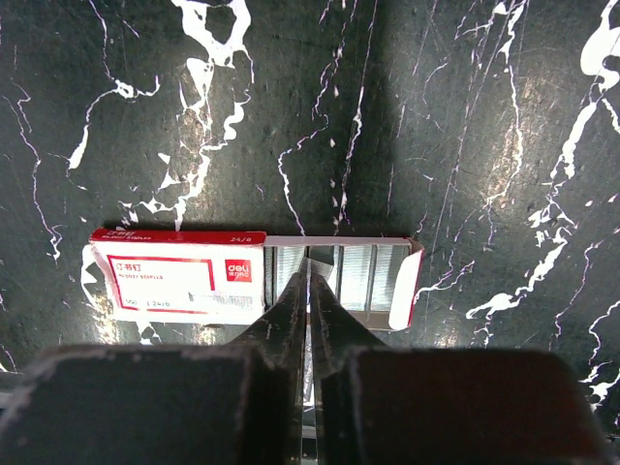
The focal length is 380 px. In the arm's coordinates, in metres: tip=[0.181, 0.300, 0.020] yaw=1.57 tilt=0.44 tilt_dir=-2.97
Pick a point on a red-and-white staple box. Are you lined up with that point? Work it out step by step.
Red-and-white staple box: at (174, 286)
Going straight down, the gripper lands at: (311, 270)
Offset right in the image ≈ -0.054 m
Offset up in the image ≈ -0.002 m
Image right, in the arm's axes = (cos(yaw), sin(yaw)) = (cos(1.57), sin(1.57)) = (0.001, 1.000)
Image up, in the arm's axes = (-sin(yaw), cos(yaw)) = (-1.000, 0.001)
Move = offset right × image right + offset up × image up = -0.054 × (0.001, 1.000) + (-0.002) × (-1.000, 0.001) = (0.002, -0.054) m
Target = tip + move = (0.181, 0.300) + (0.002, -0.054) = (0.183, 0.246) m
Distance to move = √(0.002² + (-0.054)²) = 0.054 m
Lined up (within 0.02 m)? 0.054 ≥ 0.02, so no
